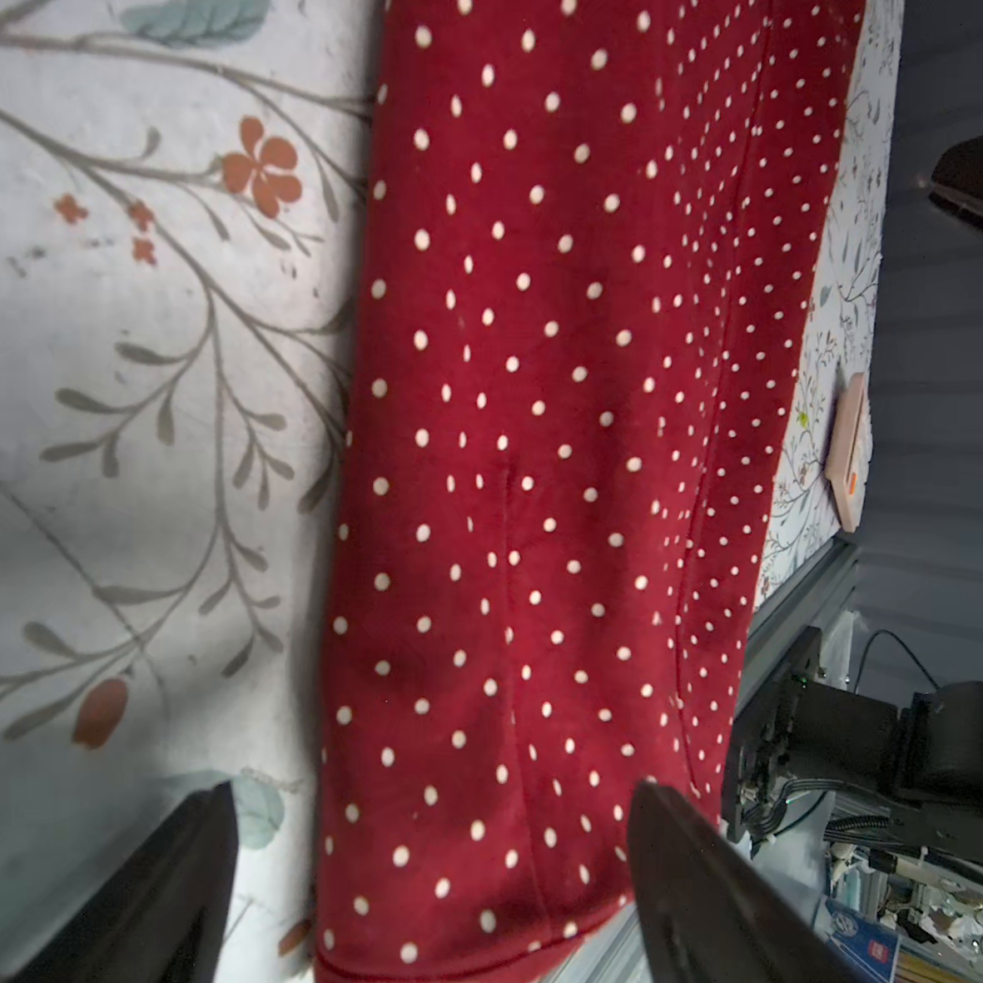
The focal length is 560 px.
Projected onto the approach axis, the distance from the fingertips to the polka-dot skirt seen at (536, 431) comes to seven centimetres.
To reach the polka-dot skirt seen at (536, 431), the hand has to go right.
According to the wrist camera, the polka-dot skirt seen at (536, 431) sits relative to the claw's center line at four centimetres up.
